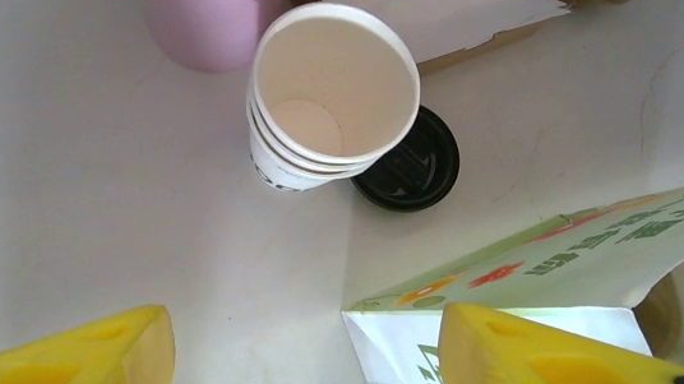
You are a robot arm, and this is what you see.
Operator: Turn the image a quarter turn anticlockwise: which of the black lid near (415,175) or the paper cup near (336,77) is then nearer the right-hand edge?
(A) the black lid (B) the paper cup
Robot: A
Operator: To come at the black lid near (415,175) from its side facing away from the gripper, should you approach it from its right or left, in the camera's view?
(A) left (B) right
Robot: B
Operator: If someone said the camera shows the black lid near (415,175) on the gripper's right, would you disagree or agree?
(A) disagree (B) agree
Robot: B
